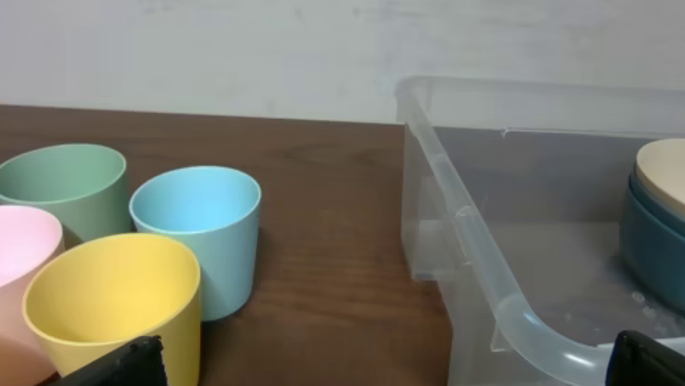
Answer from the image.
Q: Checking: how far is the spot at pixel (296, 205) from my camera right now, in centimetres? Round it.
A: The spot at pixel (296, 205) is at a depth of 44 cm.
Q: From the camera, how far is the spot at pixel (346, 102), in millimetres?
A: The spot at pixel (346, 102) is at a depth of 600 mm.
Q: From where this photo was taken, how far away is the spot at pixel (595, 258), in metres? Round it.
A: The spot at pixel (595, 258) sits 0.39 m from the camera.
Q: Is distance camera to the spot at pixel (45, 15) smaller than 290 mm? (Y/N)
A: N
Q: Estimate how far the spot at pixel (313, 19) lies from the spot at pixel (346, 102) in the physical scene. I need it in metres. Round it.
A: The spot at pixel (346, 102) and the spot at pixel (313, 19) sit about 0.11 m from each other.
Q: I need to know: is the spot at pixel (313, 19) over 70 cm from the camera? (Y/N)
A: N
